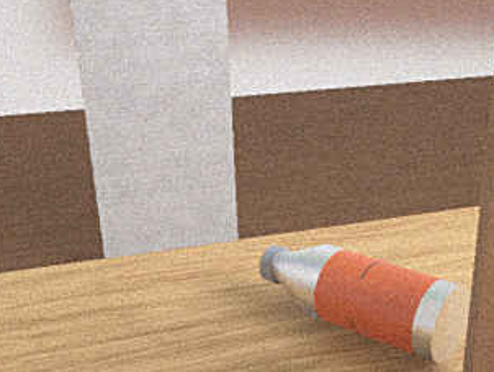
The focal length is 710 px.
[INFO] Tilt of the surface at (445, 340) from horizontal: 90 deg
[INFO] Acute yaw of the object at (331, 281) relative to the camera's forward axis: 47 deg
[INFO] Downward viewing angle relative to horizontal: 19 deg
